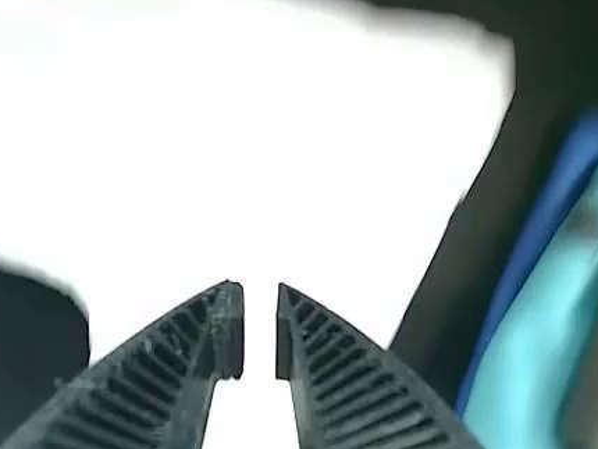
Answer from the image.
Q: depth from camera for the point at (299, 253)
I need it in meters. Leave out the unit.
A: 0.286
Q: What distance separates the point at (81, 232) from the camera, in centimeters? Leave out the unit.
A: 27.5
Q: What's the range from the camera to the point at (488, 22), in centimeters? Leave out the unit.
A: 29.8
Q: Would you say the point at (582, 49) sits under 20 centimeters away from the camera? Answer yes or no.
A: no
